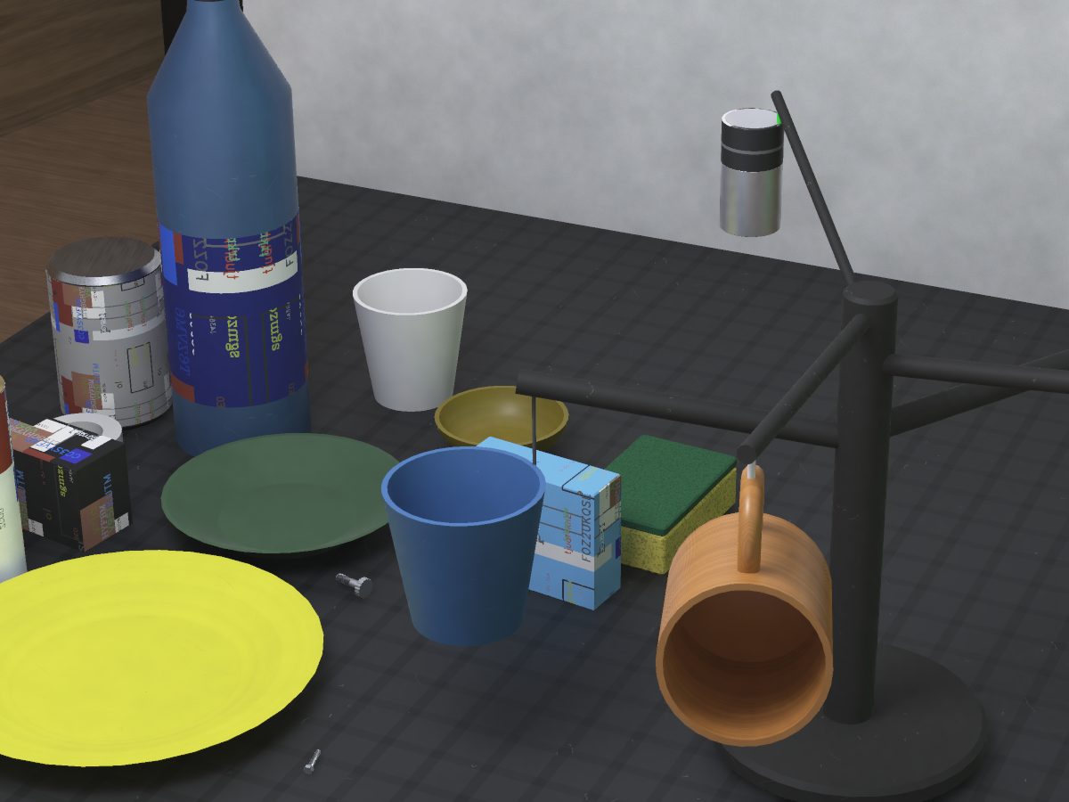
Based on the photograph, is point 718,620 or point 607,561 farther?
point 607,561

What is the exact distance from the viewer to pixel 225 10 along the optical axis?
1.48 m

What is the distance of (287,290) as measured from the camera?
155.2 cm

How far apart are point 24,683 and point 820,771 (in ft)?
1.42

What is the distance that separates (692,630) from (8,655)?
436 millimetres

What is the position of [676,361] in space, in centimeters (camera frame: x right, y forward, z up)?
(9.8, 171.1, 2.7)

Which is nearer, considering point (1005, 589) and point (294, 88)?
point (1005, 589)

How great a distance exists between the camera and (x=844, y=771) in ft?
4.12

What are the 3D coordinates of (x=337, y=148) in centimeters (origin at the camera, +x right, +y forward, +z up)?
(-15.8, 199.9, 20.3)

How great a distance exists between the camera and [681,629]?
112.6 centimetres

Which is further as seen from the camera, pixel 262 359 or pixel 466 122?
pixel 466 122

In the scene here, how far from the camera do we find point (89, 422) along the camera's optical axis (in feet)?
5.24

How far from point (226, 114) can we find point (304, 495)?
239mm

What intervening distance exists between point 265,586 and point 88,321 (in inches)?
10.51

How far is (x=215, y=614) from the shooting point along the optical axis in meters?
1.41

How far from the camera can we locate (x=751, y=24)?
1795 millimetres

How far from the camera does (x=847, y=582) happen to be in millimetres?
1255
